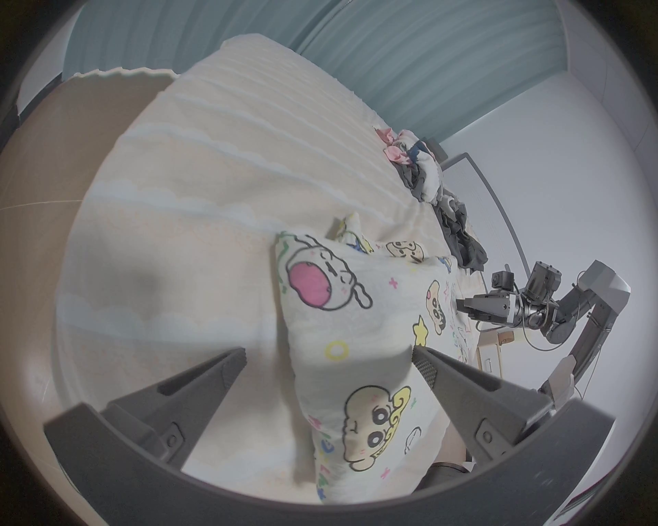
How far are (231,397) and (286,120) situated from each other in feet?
1.027

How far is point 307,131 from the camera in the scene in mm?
236

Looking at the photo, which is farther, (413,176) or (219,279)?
(413,176)

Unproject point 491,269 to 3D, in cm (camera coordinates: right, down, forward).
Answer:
(142.7, 6.0, 120.7)

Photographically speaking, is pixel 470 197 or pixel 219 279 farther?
pixel 470 197

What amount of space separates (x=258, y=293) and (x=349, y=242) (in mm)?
82

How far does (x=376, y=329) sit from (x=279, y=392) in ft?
0.219

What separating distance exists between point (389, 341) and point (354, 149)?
36.4 cm

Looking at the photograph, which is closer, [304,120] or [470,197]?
[304,120]

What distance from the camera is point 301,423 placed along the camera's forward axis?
0.083m

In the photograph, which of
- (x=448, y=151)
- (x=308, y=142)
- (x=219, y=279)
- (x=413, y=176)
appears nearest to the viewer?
(x=219, y=279)

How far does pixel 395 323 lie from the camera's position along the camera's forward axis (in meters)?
0.095

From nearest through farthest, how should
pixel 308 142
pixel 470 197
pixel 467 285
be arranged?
pixel 308 142, pixel 467 285, pixel 470 197

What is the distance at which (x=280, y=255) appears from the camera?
0.112 meters

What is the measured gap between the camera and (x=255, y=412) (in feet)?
0.242

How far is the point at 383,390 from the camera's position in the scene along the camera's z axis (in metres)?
0.075

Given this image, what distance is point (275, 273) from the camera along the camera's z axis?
0.118 meters

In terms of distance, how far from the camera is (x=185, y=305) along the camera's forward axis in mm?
78

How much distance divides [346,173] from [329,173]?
45 millimetres

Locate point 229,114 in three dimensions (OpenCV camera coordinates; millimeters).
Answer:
(-113, -171, 150)

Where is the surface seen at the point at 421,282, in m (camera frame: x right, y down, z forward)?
(0.074, 0.016, 0.131)

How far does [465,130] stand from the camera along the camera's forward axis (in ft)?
4.381

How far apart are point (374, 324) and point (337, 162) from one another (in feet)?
0.803
